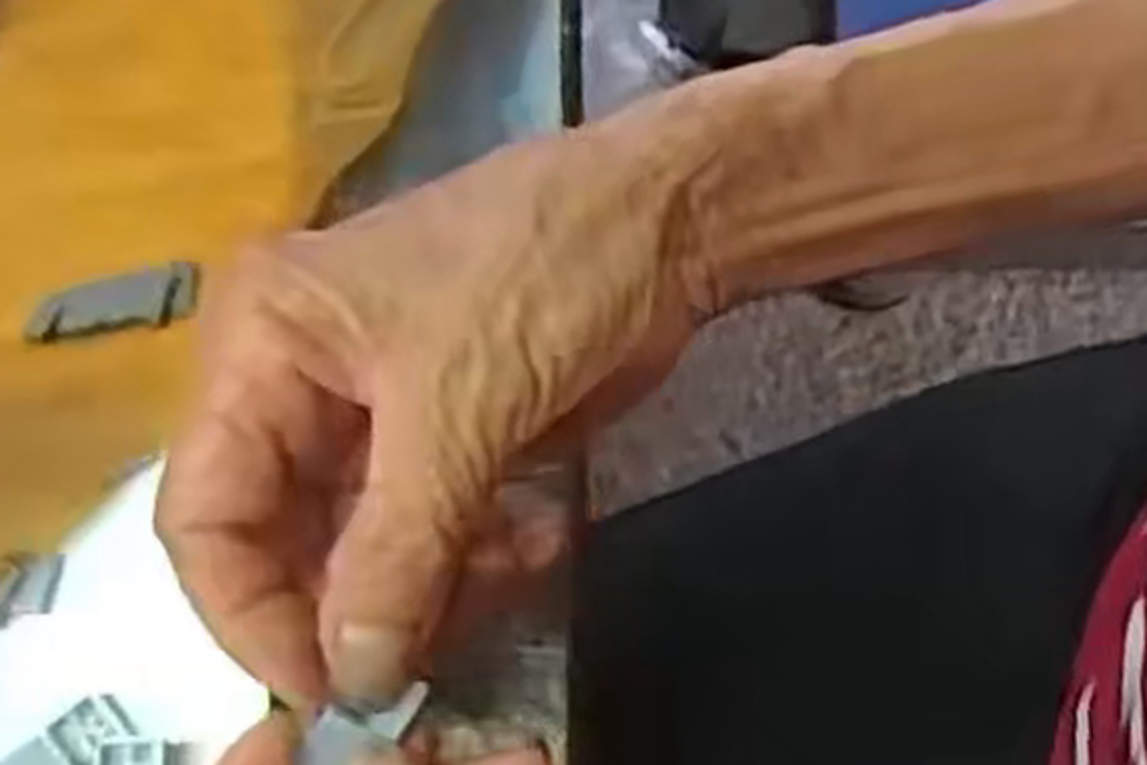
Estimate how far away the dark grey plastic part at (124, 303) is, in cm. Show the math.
Edges: (27, 321), (200, 290)
Real size ≈ 3.9 cm
Size in the image = √((200 - 27)² + (321 - 290)²) = 176 px
Focal length ≈ 1560 px
Depth = focal length × real size / size in the image = 1560 × 3.9 / 176 = 34.6 cm
